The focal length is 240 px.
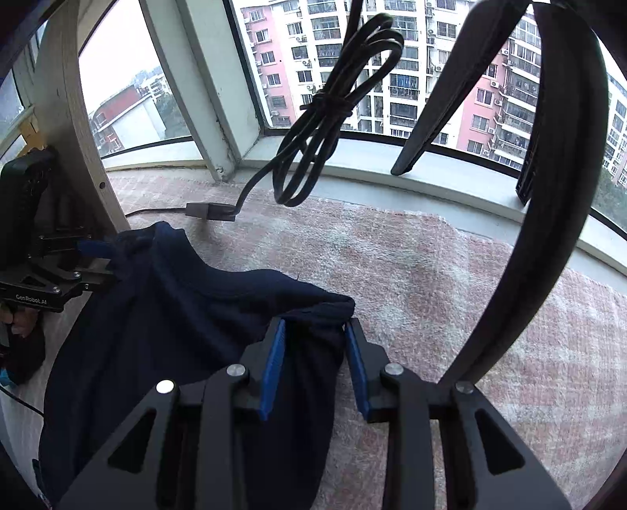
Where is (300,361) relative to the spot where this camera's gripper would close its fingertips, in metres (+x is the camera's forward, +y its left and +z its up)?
(-0.003, 0.008, -0.018)

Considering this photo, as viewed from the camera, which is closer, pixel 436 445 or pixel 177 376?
pixel 436 445

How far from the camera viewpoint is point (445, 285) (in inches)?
5.72

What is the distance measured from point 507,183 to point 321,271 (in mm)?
200

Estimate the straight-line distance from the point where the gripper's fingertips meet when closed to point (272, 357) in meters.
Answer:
0.043

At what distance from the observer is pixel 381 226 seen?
0.594 ft

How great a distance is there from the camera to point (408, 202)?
0.626ft

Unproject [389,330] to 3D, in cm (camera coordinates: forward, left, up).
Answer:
(13.6, -4.5, -4.1)

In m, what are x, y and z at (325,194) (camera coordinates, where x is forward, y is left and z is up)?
(0.212, -0.011, 0.061)

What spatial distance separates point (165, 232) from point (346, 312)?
173mm

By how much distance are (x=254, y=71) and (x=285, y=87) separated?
0.133 feet

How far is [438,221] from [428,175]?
47 mm

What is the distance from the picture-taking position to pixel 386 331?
13.6 cm

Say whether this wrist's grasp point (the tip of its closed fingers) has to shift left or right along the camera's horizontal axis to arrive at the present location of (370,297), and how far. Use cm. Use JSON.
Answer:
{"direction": "right", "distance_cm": 3.5}

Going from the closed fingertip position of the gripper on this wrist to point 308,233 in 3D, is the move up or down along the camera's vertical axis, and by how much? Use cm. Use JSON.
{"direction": "up", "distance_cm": 5.9}

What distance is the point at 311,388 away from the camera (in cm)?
11.8

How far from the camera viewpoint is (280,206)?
0.698ft

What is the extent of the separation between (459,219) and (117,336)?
0.302m

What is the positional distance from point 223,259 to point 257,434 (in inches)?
5.30

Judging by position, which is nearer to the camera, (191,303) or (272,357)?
(272,357)

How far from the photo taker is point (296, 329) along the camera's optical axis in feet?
0.426

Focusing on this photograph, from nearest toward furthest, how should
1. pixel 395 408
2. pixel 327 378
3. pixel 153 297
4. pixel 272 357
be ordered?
pixel 395 408 < pixel 272 357 < pixel 327 378 < pixel 153 297

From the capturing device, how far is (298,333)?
0.427ft

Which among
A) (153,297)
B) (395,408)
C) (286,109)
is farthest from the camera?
(286,109)

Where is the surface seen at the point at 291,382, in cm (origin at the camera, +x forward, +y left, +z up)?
(12.1, 1.2, -6.6)

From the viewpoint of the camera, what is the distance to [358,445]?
0.333 ft
